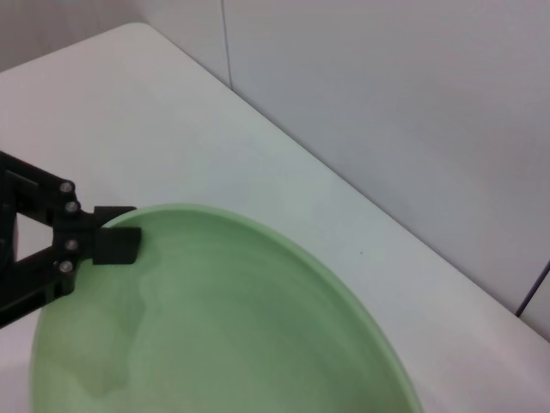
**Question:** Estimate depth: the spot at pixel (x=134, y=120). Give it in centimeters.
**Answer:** Roughly 51.2 cm from the viewpoint.

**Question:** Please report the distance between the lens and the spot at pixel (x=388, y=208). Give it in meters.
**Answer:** Somewhere near 0.435 m.

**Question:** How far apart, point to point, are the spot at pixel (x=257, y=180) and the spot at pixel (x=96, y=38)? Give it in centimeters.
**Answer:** Around 30.0 cm.

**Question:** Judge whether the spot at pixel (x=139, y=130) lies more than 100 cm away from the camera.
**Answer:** No.

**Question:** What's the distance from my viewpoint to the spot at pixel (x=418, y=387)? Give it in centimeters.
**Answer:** Somewhere near 33.8 cm.

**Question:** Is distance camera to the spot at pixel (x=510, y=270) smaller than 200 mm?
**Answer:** No.

